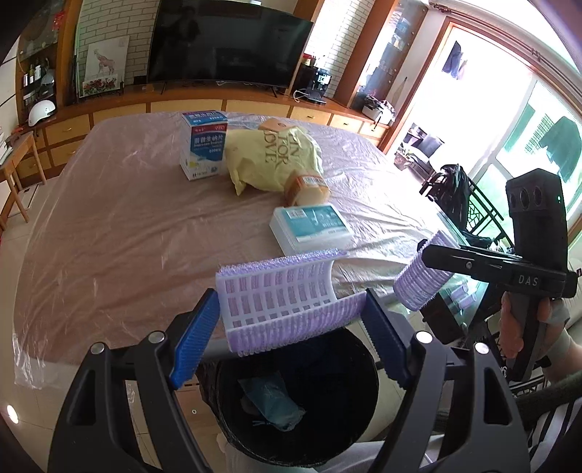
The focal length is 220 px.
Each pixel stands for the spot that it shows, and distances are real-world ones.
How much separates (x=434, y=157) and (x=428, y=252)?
10.672 ft

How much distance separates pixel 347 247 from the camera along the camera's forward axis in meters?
0.261

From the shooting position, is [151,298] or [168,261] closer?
[151,298]

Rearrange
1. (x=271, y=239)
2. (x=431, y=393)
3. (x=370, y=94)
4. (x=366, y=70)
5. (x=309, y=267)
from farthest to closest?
(x=370, y=94) → (x=366, y=70) → (x=271, y=239) → (x=309, y=267) → (x=431, y=393)

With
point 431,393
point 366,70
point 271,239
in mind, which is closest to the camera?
point 431,393

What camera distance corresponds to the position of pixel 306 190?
0.789 feet

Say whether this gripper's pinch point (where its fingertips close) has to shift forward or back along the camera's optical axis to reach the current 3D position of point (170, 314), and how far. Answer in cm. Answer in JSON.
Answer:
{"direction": "forward", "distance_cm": 2.2}

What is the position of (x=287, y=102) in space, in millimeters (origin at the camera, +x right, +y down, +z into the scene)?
(-7, -1124, 1601)

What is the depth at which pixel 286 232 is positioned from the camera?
0.219 metres

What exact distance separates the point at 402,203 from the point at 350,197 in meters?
0.128

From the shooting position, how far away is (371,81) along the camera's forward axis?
1.969 m

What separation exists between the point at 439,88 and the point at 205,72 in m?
2.971

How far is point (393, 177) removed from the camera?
450 millimetres

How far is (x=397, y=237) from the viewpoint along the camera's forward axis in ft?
1.004

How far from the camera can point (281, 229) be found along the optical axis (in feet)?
0.730

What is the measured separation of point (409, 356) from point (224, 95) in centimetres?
175.4

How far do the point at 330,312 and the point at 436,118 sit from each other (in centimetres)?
362.7

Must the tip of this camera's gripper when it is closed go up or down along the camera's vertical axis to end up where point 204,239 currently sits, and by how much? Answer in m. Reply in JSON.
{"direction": "up", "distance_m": 0.033}

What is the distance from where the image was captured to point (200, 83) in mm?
1409

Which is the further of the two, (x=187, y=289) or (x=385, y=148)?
(x=385, y=148)

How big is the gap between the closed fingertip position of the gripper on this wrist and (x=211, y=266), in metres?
0.092

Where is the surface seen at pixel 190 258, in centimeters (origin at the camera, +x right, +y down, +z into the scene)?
(-8.9, 1.8, 19.0)

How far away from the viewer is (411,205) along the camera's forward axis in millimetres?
394

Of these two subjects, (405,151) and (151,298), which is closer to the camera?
(151,298)

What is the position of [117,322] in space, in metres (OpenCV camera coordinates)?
(-0.135, 0.067, 0.129)

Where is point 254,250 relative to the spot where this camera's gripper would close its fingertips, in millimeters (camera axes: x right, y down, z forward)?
(-33, -22, 87)

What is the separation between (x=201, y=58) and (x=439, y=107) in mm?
3035
